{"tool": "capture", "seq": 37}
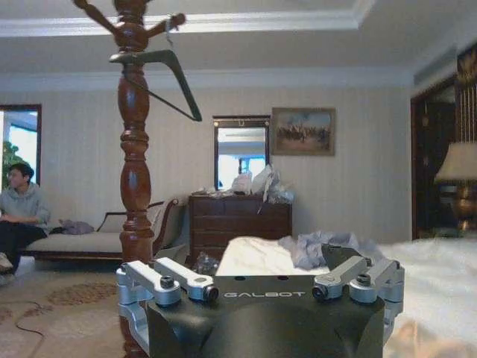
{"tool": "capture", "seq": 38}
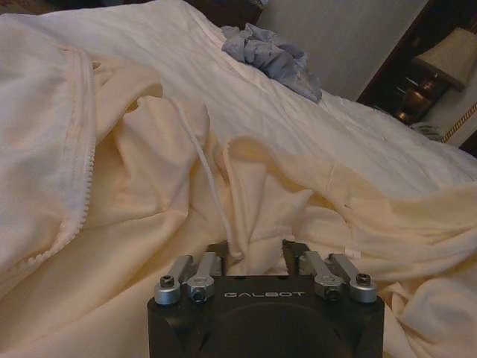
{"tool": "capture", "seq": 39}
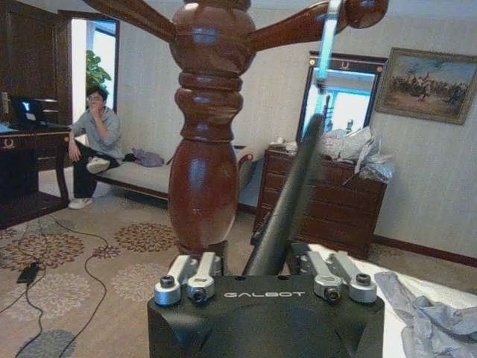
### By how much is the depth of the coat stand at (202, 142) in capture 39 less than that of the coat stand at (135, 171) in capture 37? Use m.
0.46 metres

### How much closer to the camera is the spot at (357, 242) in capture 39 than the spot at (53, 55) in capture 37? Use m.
0.50 metres

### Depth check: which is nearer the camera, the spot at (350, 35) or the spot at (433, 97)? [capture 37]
The spot at (350, 35)

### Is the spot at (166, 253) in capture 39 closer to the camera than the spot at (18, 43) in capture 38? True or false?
False

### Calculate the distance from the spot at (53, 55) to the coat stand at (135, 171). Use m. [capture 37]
3.46 metres

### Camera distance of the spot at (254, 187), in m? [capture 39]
3.49 metres

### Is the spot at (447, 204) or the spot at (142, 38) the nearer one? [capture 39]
The spot at (447, 204)

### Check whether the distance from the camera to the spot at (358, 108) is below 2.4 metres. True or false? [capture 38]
True

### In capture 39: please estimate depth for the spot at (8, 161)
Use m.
2.51 metres

